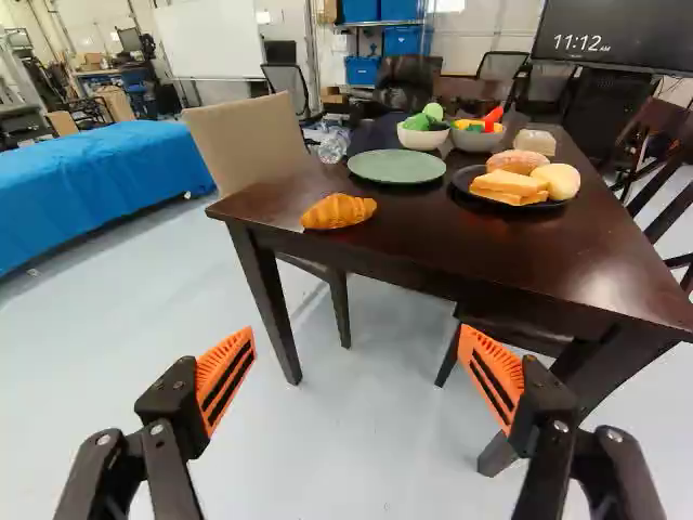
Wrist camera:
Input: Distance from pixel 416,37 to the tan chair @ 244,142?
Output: The distance is about 324.9 centimeters.
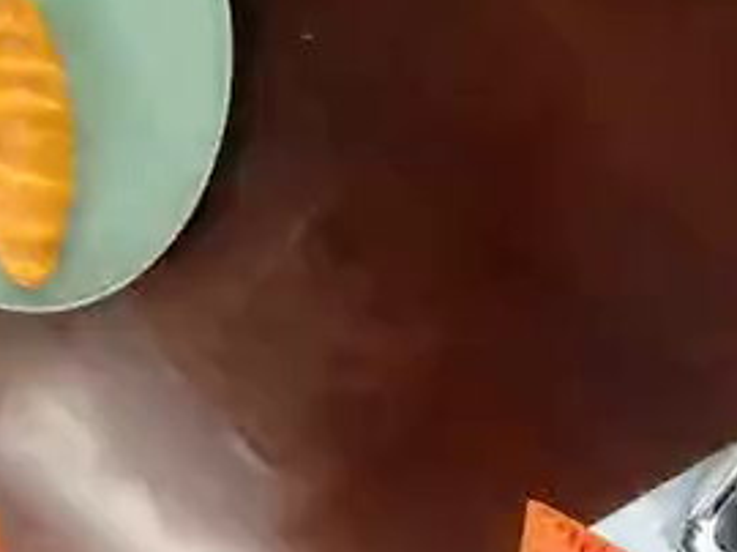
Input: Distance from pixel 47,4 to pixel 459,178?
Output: The distance is about 22.0 centimeters.
